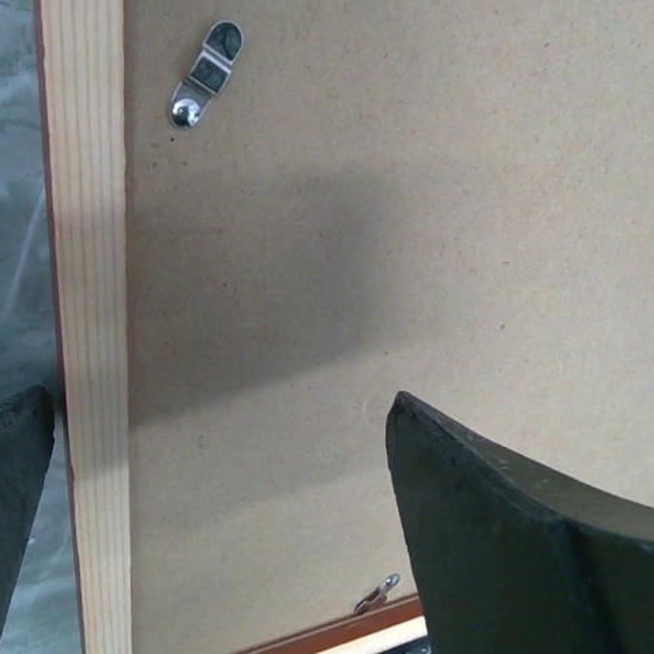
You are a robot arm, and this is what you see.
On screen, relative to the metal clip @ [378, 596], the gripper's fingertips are higher.
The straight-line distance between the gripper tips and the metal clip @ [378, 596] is 14.7cm.
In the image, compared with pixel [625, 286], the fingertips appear lower.
